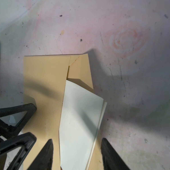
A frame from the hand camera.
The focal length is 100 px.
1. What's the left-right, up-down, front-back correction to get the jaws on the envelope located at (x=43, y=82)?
Left 5.3 cm, up 2.4 cm, forward 8.8 cm.
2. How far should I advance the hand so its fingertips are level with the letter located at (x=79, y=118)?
Roughly 3.5 cm.
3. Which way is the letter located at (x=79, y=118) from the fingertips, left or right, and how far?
Right 0.5 cm.
